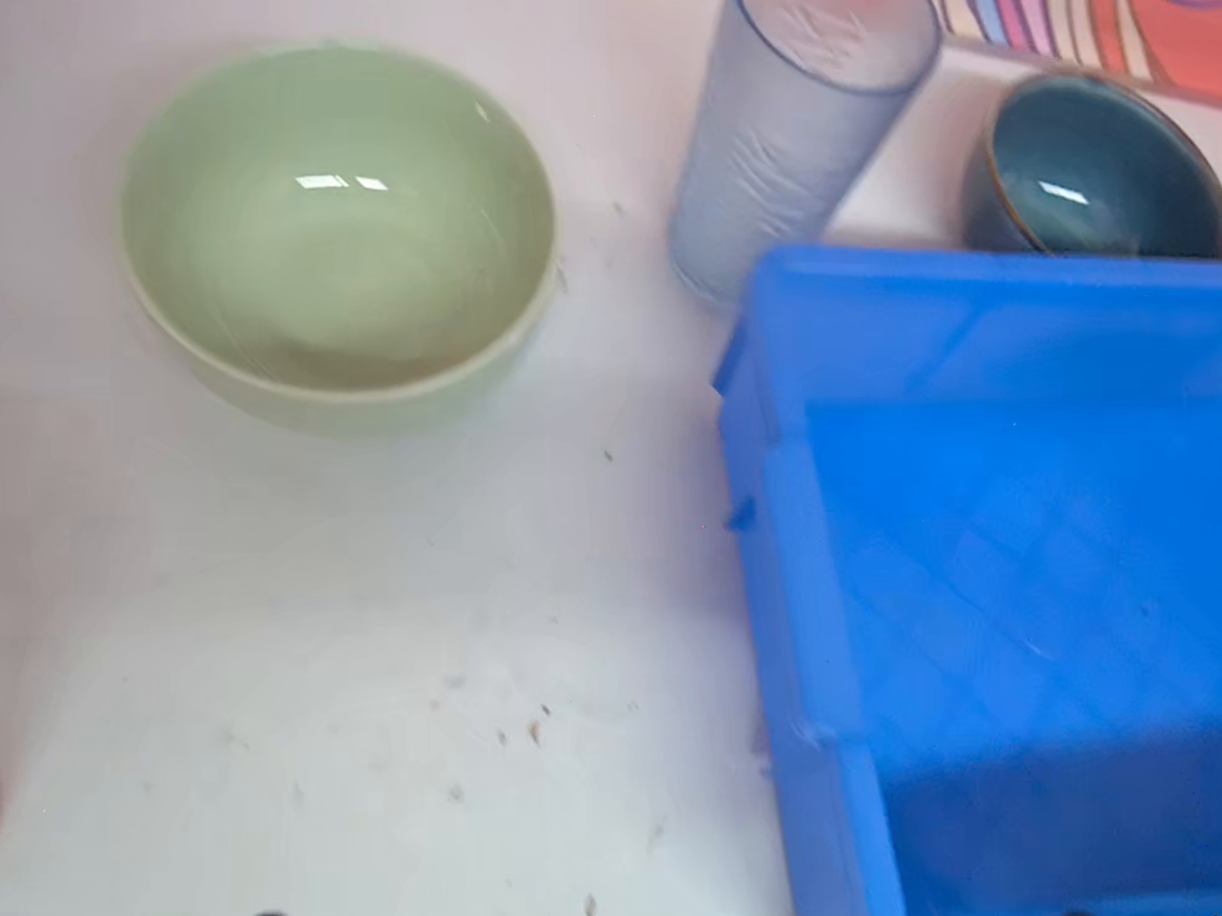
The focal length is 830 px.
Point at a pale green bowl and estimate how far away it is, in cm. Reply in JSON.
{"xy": [335, 232], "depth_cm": 37.7}
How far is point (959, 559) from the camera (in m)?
0.389
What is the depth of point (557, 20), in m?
0.463
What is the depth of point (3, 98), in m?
0.365
